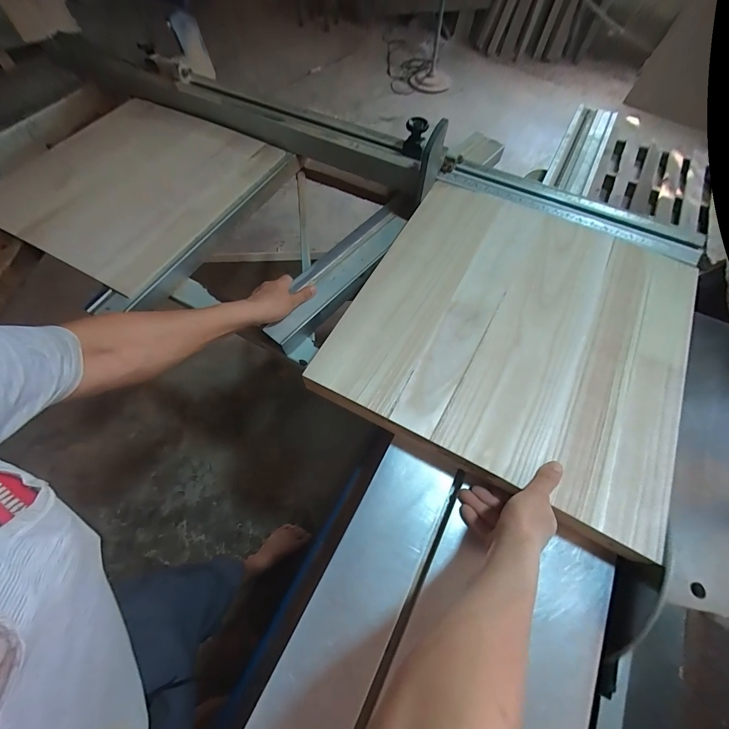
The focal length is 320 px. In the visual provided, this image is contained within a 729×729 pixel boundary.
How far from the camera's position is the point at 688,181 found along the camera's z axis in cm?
189.6

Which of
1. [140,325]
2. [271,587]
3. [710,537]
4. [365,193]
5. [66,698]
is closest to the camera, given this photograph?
[66,698]

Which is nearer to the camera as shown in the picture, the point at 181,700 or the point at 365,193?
the point at 181,700

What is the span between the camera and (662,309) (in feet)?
1.87

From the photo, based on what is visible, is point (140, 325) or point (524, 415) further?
point (524, 415)

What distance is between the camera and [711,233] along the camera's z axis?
173.0 cm

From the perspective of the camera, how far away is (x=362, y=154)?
82.3 centimetres

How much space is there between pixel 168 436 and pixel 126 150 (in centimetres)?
105.4

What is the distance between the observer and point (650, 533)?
421mm

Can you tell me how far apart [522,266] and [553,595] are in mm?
535

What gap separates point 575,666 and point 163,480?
1.41m

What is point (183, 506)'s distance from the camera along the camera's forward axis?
1254 millimetres

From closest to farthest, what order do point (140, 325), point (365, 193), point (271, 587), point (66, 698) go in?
1. point (66, 698)
2. point (140, 325)
3. point (365, 193)
4. point (271, 587)

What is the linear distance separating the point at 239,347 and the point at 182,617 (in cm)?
108.1

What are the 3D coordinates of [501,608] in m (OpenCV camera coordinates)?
(0.120, 0.215, 0.283)

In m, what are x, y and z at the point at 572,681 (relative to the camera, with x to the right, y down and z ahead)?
(0.257, 0.391, 0.396)

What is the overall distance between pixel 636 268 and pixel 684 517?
43.8cm

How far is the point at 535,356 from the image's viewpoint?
0.53 metres

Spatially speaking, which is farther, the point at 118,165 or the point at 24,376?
the point at 118,165

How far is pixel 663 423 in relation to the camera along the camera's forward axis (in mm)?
483

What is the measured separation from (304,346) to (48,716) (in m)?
0.55

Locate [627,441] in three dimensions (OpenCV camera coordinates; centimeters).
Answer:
(38.7, 11.3, 47.4)

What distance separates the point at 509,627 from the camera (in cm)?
26.7
